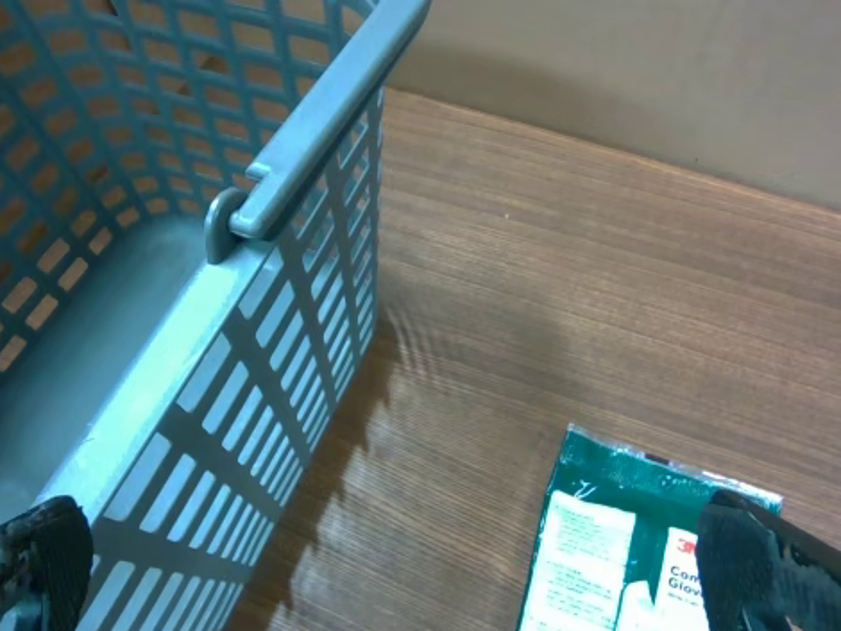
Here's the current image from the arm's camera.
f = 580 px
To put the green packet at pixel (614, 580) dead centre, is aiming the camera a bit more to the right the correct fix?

Yes

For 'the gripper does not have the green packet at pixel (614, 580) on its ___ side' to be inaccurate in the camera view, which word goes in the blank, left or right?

Right

